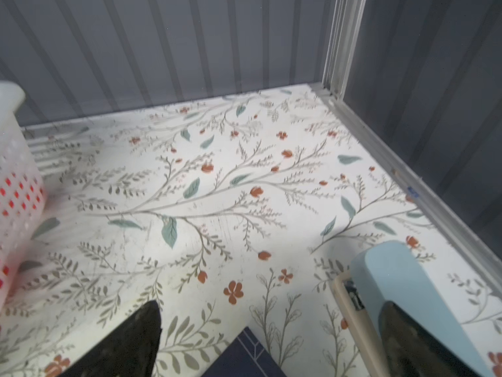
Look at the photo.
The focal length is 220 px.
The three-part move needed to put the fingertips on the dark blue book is 0.7 in to the left, 3.0 in down and 0.7 in forward.
